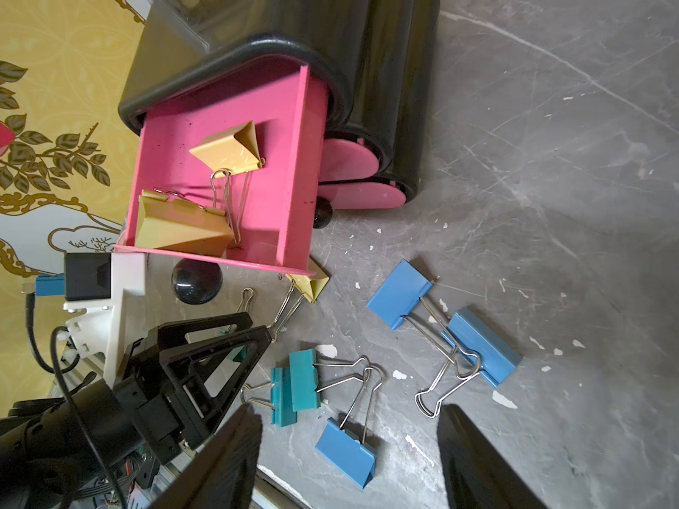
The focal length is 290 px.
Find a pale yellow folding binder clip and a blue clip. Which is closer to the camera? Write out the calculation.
Pale yellow folding binder clip: pixel (229, 149), depth ~ 18.2 cm
Blue clip: pixel (404, 287), depth ~ 24.8 cm
Depths: 18.2 < 24.8
Answer: pale yellow folding binder clip
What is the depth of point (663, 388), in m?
0.17
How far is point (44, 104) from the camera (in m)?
0.53
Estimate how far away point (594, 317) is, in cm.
19.5
